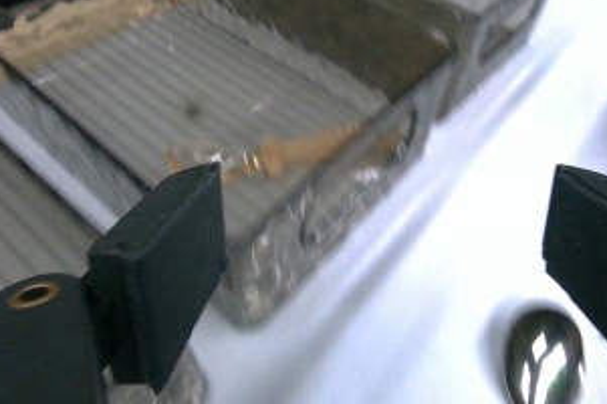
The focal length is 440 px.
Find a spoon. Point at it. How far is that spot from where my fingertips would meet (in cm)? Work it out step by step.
Where the fingertips would meet: at (383, 190), depth ≈ 11.4 cm
Spoon: at (543, 352), depth ≈ 18.3 cm
Ahead = object depth - fingertip depth = 18.3 - 11.4 = 6.9 cm
Right of the fingertips ≈ 7.3 cm
Down from the fingertips ≈ 7.3 cm
Straight-line distance = sqrt(ahead^2 + right^2 + down^2) = sqrt(6.9^2 + 7.3^2 + 7.3^2) = 12.4 cm
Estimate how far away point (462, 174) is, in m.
0.26
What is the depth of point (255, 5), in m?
0.30
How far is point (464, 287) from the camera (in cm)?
21.6
